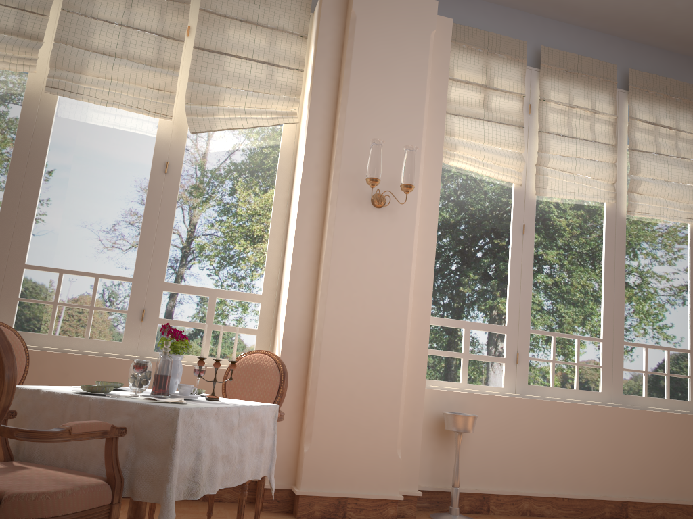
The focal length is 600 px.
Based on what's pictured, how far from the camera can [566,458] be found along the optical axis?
4.30 m

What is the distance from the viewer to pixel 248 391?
3313 mm

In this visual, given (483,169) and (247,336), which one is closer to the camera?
(247,336)

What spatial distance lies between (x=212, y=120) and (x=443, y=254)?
1.90 meters

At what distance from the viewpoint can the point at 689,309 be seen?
16.3 ft

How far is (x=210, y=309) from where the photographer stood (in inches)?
156

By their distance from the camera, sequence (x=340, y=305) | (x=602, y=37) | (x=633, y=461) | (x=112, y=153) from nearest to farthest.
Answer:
(x=340, y=305) < (x=112, y=153) < (x=633, y=461) < (x=602, y=37)

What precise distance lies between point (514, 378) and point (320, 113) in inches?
93.6

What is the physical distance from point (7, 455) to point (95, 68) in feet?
8.48

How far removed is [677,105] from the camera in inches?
204

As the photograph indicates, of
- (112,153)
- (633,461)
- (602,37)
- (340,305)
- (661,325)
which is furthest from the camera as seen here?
(602,37)

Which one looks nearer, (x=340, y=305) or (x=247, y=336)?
(x=340, y=305)

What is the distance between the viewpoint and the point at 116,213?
3.90 m

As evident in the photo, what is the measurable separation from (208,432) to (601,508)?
11.1ft

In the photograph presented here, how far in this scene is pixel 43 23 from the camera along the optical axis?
3760 mm

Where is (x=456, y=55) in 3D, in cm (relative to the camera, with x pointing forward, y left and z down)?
(469, -86, -166)

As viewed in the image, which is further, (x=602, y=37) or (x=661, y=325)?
(x=602, y=37)

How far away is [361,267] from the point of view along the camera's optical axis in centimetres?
374

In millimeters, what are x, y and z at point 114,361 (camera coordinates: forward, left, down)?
(3619, 1398, 574)

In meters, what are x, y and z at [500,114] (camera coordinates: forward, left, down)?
(4.70, -1.21, -1.19)

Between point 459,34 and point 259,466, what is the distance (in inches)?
144

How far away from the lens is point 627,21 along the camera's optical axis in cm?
507

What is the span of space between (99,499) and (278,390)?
1.47m
